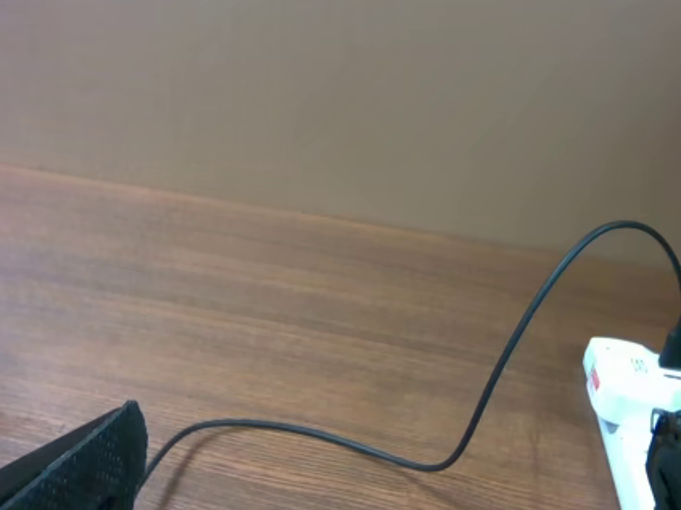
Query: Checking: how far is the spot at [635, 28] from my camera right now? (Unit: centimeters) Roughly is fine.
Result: 48 centimeters
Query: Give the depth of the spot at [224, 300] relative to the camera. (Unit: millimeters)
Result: 465 millimeters
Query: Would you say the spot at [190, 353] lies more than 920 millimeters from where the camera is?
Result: no
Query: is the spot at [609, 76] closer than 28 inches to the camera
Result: yes
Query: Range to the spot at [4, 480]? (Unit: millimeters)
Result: 71 millimeters
